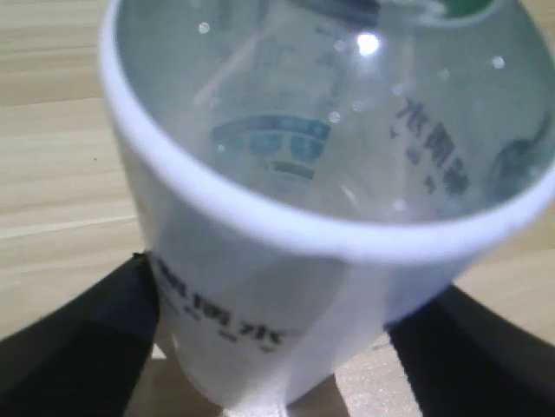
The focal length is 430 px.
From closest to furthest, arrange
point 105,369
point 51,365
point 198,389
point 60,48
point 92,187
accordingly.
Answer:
point 51,365 → point 105,369 → point 198,389 → point 92,187 → point 60,48

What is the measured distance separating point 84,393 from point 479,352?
7.1 centimetres

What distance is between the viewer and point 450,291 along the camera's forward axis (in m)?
0.099

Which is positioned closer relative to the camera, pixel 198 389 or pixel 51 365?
pixel 51 365

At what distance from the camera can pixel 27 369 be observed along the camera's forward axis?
0.065 metres

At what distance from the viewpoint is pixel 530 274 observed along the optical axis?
8.34 inches

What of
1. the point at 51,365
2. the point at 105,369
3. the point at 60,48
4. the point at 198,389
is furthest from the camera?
the point at 60,48

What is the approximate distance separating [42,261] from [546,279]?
9.32 inches

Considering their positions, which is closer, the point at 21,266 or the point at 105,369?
the point at 105,369

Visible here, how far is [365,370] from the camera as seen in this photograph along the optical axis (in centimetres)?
17.9

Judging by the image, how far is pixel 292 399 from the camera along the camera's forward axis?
0.522 ft

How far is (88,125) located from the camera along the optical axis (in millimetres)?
233

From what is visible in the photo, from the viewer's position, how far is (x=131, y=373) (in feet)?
0.336

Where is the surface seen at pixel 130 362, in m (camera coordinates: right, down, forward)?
(-0.034, 0.040, 0.102)

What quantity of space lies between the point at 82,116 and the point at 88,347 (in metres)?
0.186

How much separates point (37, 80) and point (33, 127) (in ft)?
0.117

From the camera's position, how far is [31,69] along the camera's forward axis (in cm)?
25.0

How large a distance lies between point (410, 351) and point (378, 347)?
8.1 centimetres

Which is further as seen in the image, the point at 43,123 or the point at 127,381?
the point at 43,123

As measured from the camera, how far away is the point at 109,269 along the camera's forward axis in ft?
0.624

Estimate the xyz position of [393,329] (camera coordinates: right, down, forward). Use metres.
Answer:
(0.033, 0.039, 0.121)

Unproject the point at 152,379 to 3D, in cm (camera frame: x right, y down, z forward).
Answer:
(-4.8, 7.3, 16.9)

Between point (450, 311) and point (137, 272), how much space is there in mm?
72
